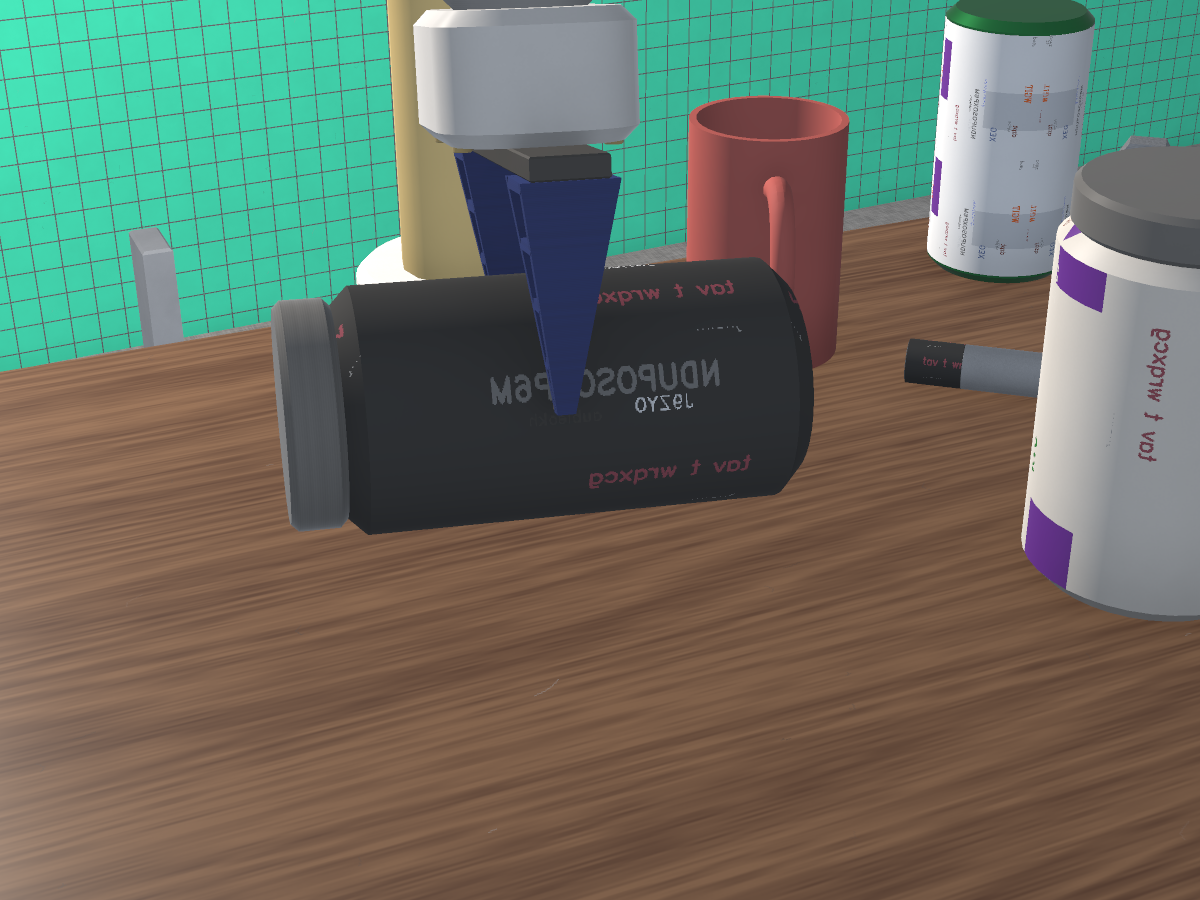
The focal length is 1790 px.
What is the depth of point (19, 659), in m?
0.560
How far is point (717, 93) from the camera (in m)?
3.235
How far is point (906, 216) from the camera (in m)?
3.451
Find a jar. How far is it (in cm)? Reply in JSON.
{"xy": [485, 423], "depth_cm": 45.4}
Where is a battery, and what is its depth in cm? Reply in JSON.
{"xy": [973, 367], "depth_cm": 72.2}
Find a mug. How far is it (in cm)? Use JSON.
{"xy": [773, 197], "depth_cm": 69.0}
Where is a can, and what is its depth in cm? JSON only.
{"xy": [1007, 135], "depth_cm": 80.2}
